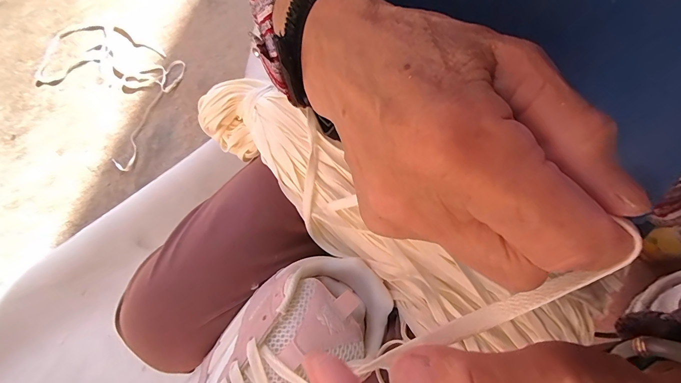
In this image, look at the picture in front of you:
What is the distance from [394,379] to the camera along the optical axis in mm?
122

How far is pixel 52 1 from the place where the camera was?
1.136 meters

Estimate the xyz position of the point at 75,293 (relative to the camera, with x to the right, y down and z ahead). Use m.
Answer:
(-0.557, 0.215, 0.696)

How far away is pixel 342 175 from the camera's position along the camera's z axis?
0.292 m

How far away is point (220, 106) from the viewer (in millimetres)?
338

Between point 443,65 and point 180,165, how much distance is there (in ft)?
2.529

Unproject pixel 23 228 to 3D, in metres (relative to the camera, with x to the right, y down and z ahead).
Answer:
(-0.791, 0.093, 0.826)

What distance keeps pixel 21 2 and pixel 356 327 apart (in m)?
1.704

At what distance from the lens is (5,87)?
1018 mm

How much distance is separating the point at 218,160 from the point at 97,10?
33.78 inches

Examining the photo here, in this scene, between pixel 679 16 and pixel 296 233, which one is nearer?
pixel 679 16

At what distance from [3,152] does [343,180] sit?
113.4 centimetres

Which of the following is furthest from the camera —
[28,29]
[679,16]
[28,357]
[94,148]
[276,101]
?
[28,29]

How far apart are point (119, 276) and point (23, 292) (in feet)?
0.621

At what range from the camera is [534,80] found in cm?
9.7

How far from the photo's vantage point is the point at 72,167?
0.865 m

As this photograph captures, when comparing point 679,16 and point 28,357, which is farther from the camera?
point 28,357

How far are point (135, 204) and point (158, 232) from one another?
85mm

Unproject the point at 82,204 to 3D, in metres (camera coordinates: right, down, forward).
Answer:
(-0.634, 0.033, 0.815)

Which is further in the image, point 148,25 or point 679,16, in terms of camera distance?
point 148,25

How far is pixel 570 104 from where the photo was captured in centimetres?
9.3

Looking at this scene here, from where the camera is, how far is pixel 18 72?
1038 millimetres

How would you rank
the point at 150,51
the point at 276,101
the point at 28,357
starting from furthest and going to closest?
the point at 150,51
the point at 28,357
the point at 276,101
